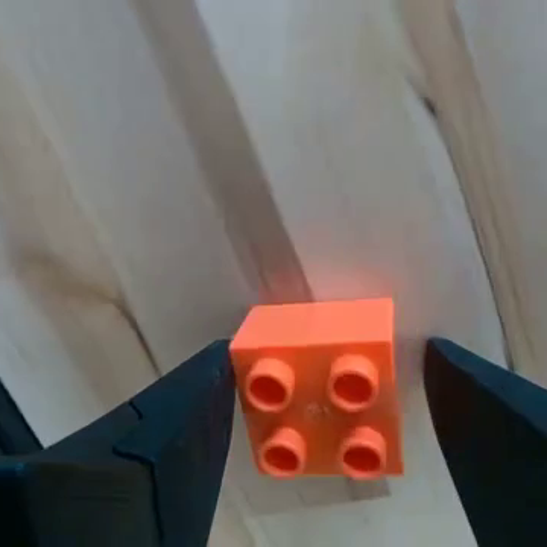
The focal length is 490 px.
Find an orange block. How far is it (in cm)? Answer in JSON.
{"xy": [310, 350], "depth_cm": 9.1}
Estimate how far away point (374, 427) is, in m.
0.094
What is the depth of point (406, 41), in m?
0.085
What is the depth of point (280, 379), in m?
0.090
